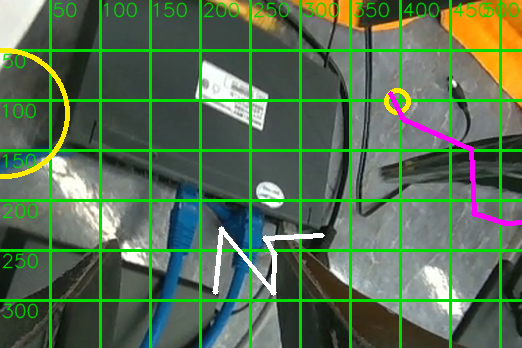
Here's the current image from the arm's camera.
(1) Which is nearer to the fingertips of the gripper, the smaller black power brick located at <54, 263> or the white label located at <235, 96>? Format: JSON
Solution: {"value": "smaller black power brick"}
